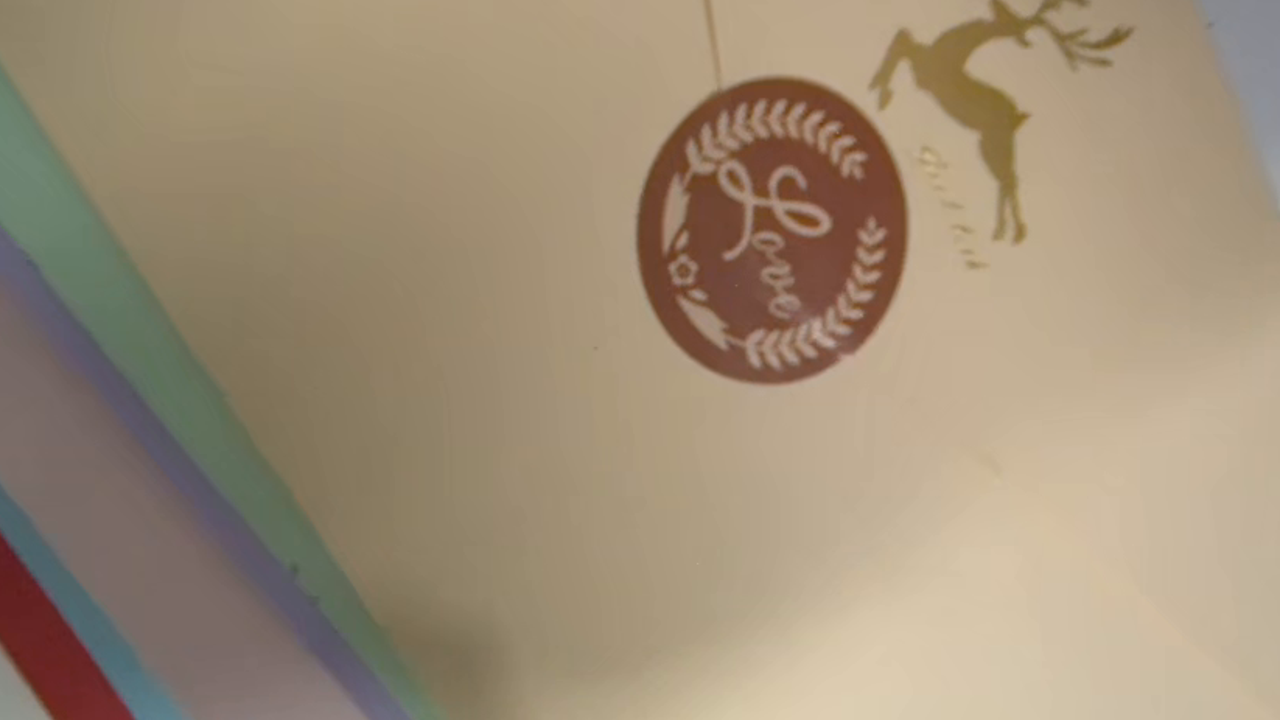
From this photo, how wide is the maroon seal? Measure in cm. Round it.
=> 3
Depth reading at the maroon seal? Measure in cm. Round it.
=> 12
